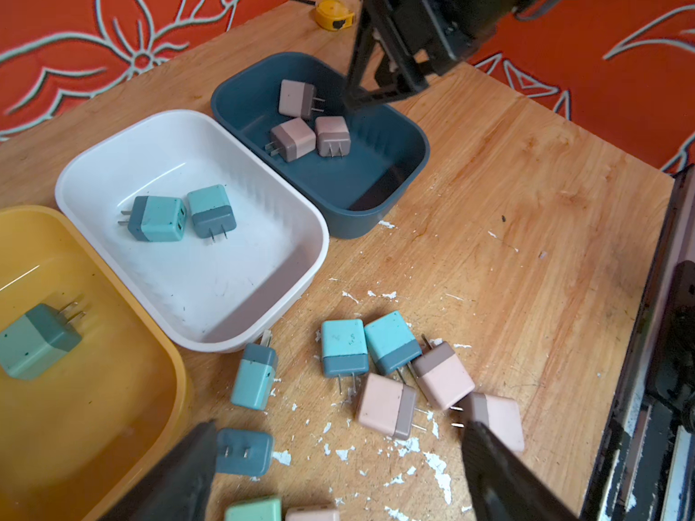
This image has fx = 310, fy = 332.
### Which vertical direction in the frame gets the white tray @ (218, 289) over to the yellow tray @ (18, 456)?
Down

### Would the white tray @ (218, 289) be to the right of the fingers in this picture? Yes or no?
No

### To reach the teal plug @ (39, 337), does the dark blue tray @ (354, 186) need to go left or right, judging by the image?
Left

